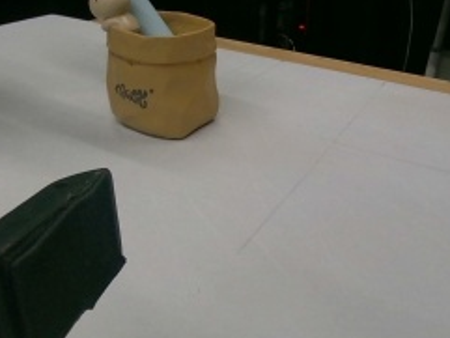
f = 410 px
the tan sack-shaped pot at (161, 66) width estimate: 8 cm
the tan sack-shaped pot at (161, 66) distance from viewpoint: 27 cm
